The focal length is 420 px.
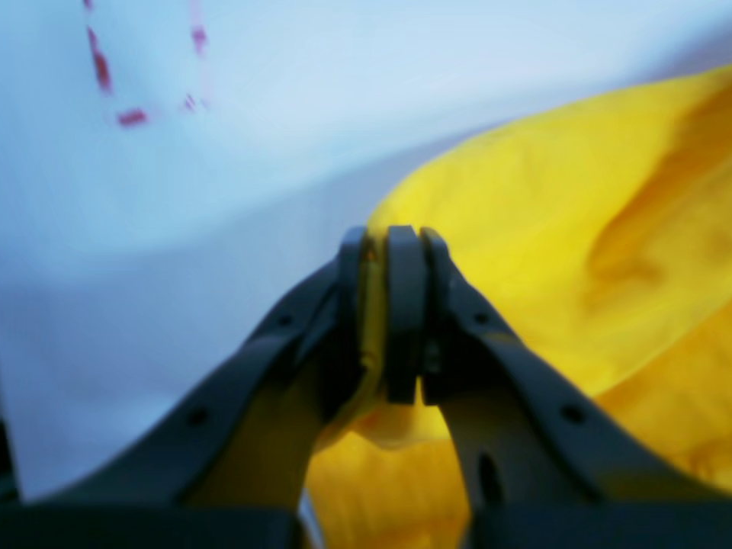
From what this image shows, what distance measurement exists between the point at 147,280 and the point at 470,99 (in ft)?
0.778

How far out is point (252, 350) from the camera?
0.077m

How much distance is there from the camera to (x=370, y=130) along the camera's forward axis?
0.242 metres

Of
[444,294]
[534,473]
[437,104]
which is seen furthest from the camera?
[437,104]

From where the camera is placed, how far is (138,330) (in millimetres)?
293

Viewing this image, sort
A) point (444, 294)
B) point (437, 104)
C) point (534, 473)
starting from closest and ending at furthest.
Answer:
point (534, 473)
point (444, 294)
point (437, 104)

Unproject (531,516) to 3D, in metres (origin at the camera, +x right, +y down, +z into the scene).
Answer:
(0.017, 0.024, 0.040)

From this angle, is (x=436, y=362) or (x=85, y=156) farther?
(x=85, y=156)

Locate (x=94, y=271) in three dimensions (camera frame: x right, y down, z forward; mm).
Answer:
(-189, -2, 300)

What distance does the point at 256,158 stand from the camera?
10.48 inches

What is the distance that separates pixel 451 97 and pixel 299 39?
10.4cm

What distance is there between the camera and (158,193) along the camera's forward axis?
286 millimetres

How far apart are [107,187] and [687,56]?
35.1 cm

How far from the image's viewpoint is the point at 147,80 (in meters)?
0.285

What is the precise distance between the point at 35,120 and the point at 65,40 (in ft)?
0.196

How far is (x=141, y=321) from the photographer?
0.960 ft

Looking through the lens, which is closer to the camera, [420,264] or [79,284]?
[420,264]

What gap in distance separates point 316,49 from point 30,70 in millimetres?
218

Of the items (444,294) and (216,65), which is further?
(216,65)

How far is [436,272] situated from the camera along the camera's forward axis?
0.317ft

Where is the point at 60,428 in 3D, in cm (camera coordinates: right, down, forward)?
(-22.4, 11.3, 31.5)

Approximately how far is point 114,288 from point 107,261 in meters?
0.020

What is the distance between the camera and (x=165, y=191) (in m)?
0.285
